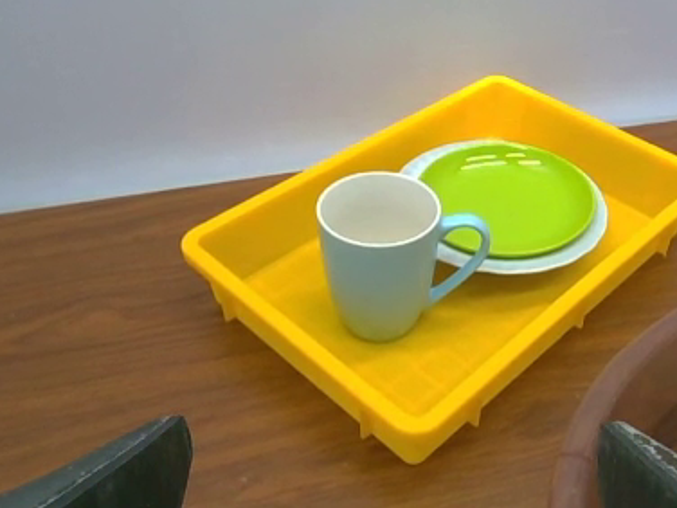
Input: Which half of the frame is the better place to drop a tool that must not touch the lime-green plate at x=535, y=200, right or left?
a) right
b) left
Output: b) left
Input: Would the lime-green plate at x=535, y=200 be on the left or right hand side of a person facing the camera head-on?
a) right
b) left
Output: b) left
